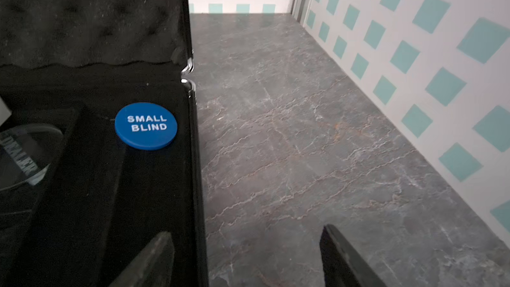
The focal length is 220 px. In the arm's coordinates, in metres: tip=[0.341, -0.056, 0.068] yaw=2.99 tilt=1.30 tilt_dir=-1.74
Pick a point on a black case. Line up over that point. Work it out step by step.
Black case: pixel (64, 18)
Where the gripper would land: (237, 286)
Gap right in the image ≈ -0.139 m
Gap up in the image ≈ 0.131 m
Image right, in the arm's axes = (cos(yaw), sin(yaw)) = (cos(2.99), sin(2.99)) = (-0.989, 0.151)
Image up, in the arm's axes = (-sin(yaw), cos(yaw)) = (-0.151, -0.989)
Move = gap right × image right + gap up × image up = -0.139 × (-0.989, 0.151) + 0.131 × (-0.151, -0.989) = (0.118, -0.151) m
Target = tip + move = (0.341, -0.056) + (0.118, -0.151) = (0.459, -0.207) m
Length of the move = √(0.118² + (-0.151)²) = 0.192 m
Lined up already (within 0.02 m)? 0.192 ≥ 0.02, so no
